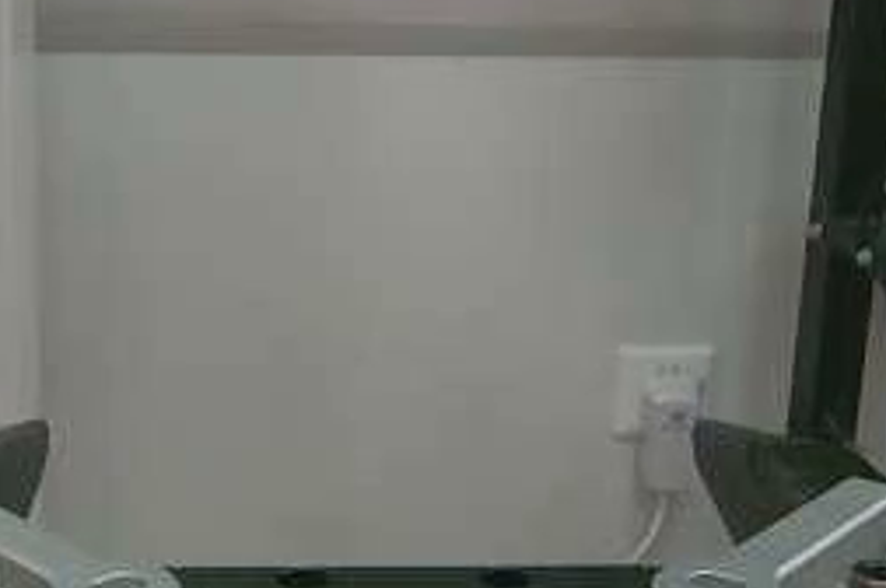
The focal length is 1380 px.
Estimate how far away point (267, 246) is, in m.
1.16
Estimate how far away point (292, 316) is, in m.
1.18
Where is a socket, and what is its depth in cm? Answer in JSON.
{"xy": [653, 372], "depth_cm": 120.0}
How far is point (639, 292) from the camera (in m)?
1.19
